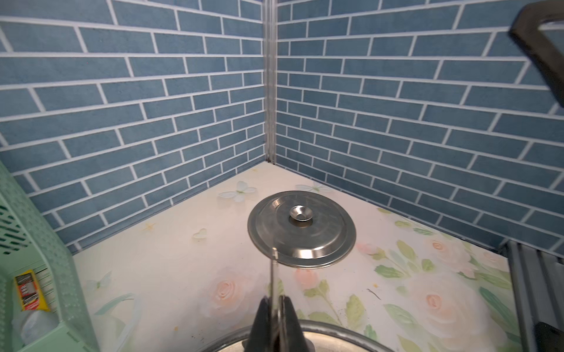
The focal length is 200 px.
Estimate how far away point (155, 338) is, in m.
0.293
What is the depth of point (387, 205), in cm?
59.1
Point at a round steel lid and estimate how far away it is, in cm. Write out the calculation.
Pixel: (298, 221)
Endpoints: (247, 222), (355, 236)
Apparent size = √((355 − 247)² + (236 − 222)²) = 109 px
Physical size ≈ 25.6 cm
Depth = focal length × physical size / apparent size = 200 × 25.6 / 109 = 47.0 cm
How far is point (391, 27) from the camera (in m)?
0.429
